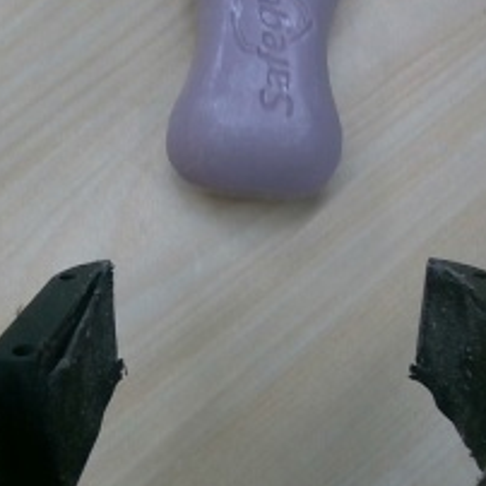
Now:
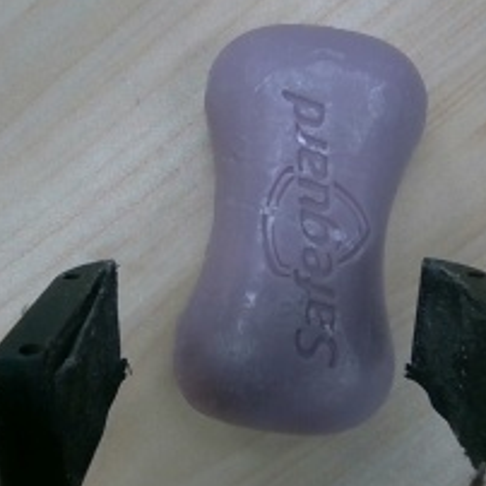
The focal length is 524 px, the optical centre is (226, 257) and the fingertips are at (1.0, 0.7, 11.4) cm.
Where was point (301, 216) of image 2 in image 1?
[259, 11]
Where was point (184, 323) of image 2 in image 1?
[174, 107]
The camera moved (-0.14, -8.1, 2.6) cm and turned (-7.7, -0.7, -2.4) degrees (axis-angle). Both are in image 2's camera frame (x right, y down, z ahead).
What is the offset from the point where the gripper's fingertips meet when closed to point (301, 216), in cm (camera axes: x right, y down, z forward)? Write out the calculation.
In image 1: (259, 11)
Lens distortion: small
Without the rotation = (259, 11) rotated by (7.7, 0.7, 2.4) degrees = (281, -80)
Disparity in y = -80 − 216 = -296 px
Pixels from centre = -80 − 257 = -337 px
Depth = (focal length × move down − pixels from centre × move ahead) / disparity = (524 × (-8.1) − (-337) × 2.6) / (-296) = (-4244.4 − (-876.2)) / (-296) = -3368.2 / (-296) = 11.4 cm
Right of the camera = (x − centre x) × depth / focal length = (301 − 226) × 11.4 / 524 = 1.6 cm
Down from the camera = (y − centre y) × depth / focal length = (216 − 257) × 11.4 / 524 = -0.9 cm
From the fingertips = (right, down, depth) − fingertips = (1.6, -0.9, 11.4) − (1.0, 0.7, 11.4) = (0.6, -1.6, 0.0) cm
Between the fingers? maybe
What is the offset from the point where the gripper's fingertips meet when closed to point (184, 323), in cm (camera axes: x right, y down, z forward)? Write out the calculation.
In image 1: (174, 107)
Lens distortion: small
Without the rotation = (174, 107) rotated by (7.7, 0.7, 2.4) degrees = (186, 25)
Disparity in y = 25 − 323 = -298 px
Pixels from centre = 25 − 257 = -232 px
Depth = (focal length × move down − pixels from centre × move ahead) / disparity = (524 × (-8.1) − (-232) × 2.6) / (-298) = (-4244.4 − (-603.2)) / (-298) = -3641.2 / (-298) = 12.2 cm
Right of the camera = (x − centre x) × depth / focal length = (184 − 226) × 12.2 / 524 = -1.0 cm
Down from the camera = (y − centre y) × depth / focal length = (323 − 257) × 12.2 / 524 = 1.5 cm
From the fingertips = (right, down, depth) − fingertips = (-1.0, 1.5, 12.2) − (1.0, 0.7, 11.4) = (-2.0, 0.8, 0.8) cm
Between the fingers? maybe
